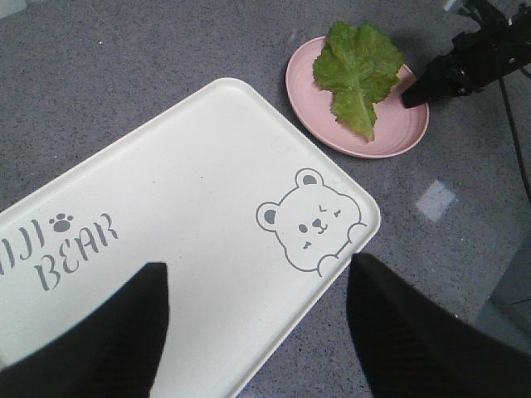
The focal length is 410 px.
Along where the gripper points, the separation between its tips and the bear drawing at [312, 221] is 0.31 m.
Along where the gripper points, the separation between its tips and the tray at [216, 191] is 0.32 m.
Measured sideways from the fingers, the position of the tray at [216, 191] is 0.04 m to the left.
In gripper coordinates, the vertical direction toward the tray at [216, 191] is down.
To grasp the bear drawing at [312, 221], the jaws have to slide right.
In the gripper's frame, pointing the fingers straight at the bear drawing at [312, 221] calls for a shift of 0.07 m to the right and 0.14 m down.
